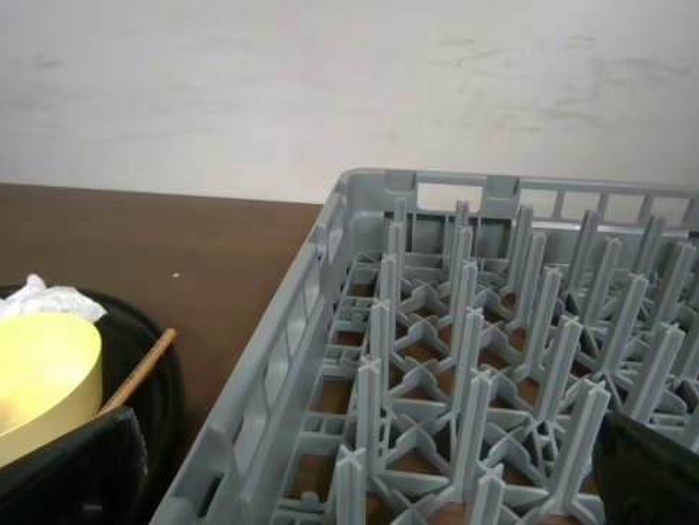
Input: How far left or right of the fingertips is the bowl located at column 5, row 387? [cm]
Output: Left by 25.1cm
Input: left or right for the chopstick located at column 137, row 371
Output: Left
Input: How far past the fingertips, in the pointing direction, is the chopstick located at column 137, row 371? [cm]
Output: 19.0cm
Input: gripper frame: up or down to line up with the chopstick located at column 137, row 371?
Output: Down
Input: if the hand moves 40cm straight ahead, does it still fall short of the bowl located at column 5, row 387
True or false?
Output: False
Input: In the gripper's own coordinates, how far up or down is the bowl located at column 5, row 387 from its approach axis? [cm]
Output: Down by 14.3cm
